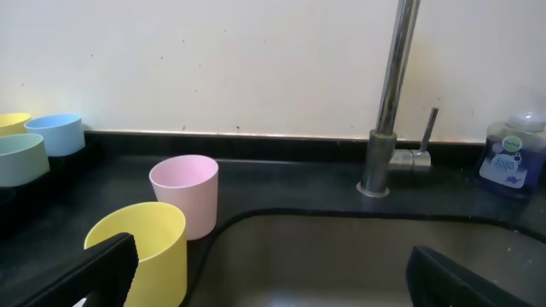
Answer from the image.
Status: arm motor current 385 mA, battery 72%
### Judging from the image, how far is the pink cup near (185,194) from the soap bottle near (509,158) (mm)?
Straight line: 446 mm.

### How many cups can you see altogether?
I can see five cups.

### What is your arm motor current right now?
385 mA

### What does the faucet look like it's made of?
Shiny silver metal

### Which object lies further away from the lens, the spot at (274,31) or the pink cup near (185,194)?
The spot at (274,31), by depth.

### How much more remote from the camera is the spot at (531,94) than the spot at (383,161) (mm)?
The spot at (531,94) is 60 mm farther back.

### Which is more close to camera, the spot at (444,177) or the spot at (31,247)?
The spot at (31,247) is closer.

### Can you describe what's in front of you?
I'm looking at a sink set in a dark counter, with a silver faucet behind it and a pale wall at the back. Pastel cups stand on the left, with a pink one and a yellow one nearest the sink. A bottle of bluish-purple liquid is at the right edge, and my dark gripper fingers show at the bottom.

